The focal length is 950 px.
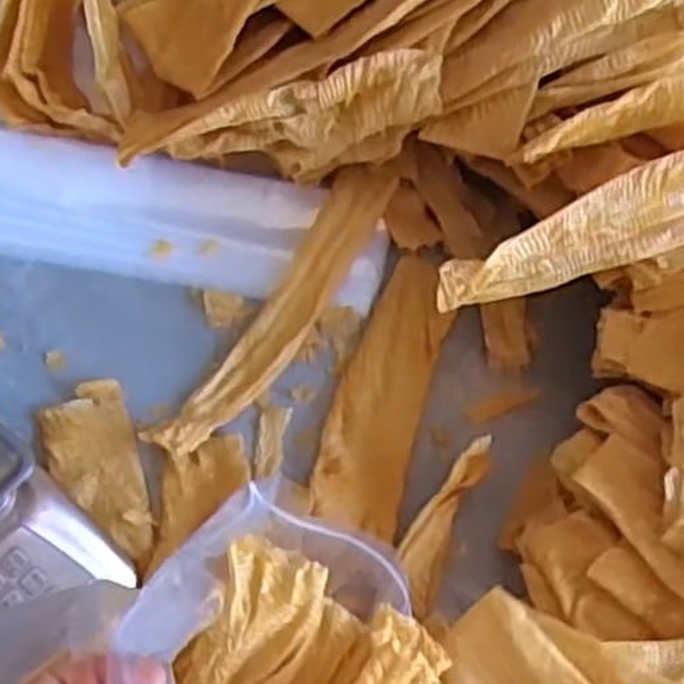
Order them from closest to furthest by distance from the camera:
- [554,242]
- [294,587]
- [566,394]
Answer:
[294,587] → [554,242] → [566,394]

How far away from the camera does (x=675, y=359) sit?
0.670 m

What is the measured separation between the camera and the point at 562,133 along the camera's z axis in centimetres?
69.8

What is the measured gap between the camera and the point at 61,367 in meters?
0.797

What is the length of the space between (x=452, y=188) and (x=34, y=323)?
0.386m

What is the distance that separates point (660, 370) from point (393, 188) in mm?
283

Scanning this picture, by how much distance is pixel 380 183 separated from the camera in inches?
32.99

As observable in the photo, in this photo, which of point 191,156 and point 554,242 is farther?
point 191,156

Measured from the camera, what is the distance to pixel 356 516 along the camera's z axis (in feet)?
2.395

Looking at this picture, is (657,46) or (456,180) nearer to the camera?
(657,46)

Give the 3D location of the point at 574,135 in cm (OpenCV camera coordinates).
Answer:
(16.4, -14.7, 70.1)

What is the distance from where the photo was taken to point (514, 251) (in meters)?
0.696

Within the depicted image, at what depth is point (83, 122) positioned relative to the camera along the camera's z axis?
82.4 cm

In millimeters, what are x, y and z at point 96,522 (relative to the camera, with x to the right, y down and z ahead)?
(-191, 140, 716)

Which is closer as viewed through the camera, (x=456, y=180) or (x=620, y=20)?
(x=620, y=20)

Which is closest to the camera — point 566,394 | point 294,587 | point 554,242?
point 294,587

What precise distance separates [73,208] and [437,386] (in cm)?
36.6

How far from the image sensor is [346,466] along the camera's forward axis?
2.454 feet

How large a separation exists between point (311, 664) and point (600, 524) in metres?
0.238

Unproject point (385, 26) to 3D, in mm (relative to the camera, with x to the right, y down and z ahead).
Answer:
(33, -252, 776)

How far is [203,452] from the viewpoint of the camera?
2.473 ft

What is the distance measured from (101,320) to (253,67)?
0.255 m

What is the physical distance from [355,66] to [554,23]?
14.9 cm
